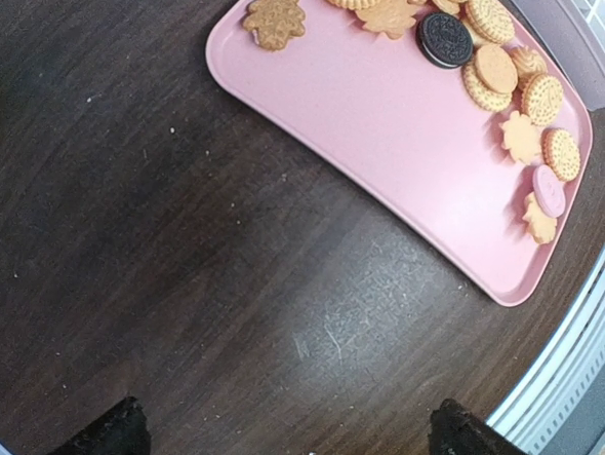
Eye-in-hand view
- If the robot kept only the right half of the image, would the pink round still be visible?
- Yes.
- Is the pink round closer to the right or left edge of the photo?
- Right.
